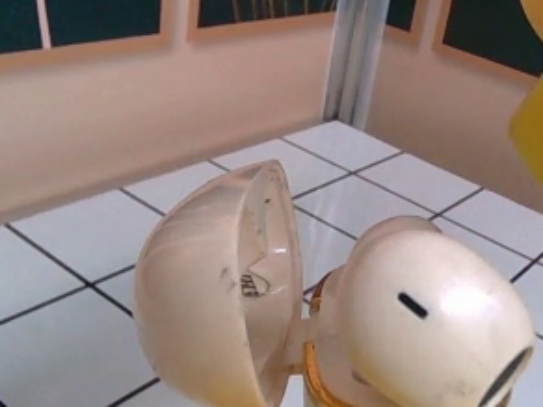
How far is the point at 302,131 away from the point at 486,17? Use mm. Answer in a sentence.
=> My estimate is 251 millimeters.
Which one's nearer, the point at 486,17 or the point at 119,398? Answer in a sentence.
=> The nearer one is the point at 119,398.
What's the distance to the point at 127,346 from the camera position? Use mm. Answer in a sentence.
=> I'd estimate 467 millimeters.
Compute the depth of the point at 341,394 in camera coordinates. Use mm. Tell me briefly.
=> 71 millimeters.
I want to know how far the point at 432,400 is from the point at 127,346. Use mm. Answer in a sentence.
=> I'd say 421 millimeters.
